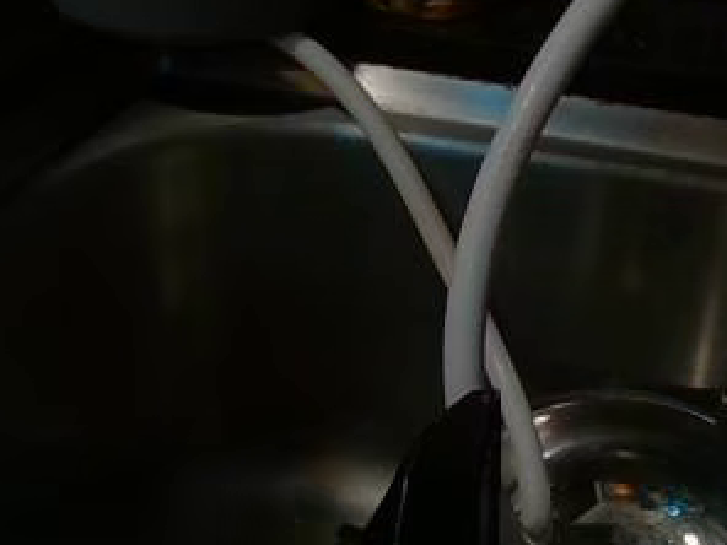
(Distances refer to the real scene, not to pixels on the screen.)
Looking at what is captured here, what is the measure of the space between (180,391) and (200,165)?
94 mm

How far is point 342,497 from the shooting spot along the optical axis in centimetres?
46.2

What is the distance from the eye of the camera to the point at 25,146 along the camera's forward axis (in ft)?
1.168

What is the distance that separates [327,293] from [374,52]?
99mm

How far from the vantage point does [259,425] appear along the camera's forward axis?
0.447m

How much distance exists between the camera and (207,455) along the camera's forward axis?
443 millimetres

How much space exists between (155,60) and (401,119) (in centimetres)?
9.9

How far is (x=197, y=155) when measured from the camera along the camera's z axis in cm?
38.8

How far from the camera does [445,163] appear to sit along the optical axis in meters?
0.388

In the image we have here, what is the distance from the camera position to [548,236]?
0.383 meters

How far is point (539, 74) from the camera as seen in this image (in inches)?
10.18

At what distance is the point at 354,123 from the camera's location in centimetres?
39.1

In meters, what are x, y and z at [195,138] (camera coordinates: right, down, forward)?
(-0.062, -0.050, 0.388)

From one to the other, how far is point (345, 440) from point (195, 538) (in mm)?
75

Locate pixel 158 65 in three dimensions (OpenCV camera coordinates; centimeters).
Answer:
(-7.9, -8.1, 40.6)

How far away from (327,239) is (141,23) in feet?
0.344

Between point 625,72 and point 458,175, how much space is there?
7.7 cm

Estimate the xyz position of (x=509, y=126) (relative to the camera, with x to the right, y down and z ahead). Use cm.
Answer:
(3.9, -3.9, 26.0)
